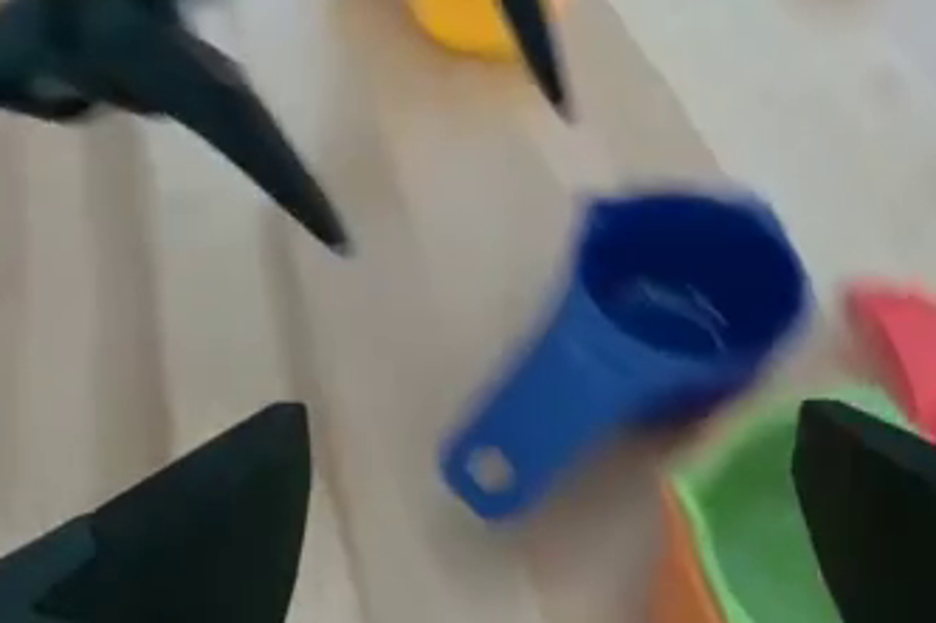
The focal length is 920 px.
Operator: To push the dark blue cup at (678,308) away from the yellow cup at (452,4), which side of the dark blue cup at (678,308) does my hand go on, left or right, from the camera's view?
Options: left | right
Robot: left
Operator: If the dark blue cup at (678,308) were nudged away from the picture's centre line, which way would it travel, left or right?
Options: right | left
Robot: right
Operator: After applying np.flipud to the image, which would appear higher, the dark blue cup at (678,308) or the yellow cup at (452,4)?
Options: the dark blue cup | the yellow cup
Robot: the dark blue cup
